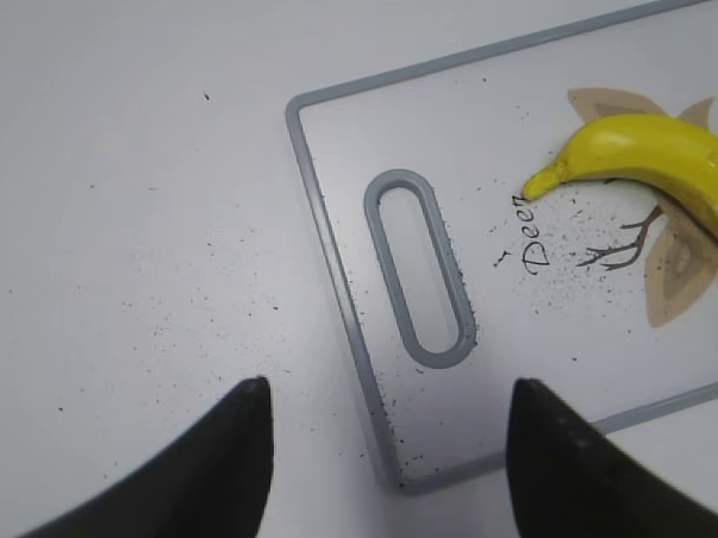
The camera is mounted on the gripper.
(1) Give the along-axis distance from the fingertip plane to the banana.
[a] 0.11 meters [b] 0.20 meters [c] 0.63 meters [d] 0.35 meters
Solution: [b]
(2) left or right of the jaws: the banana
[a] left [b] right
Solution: [b]
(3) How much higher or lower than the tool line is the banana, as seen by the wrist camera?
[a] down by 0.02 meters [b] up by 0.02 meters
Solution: [b]
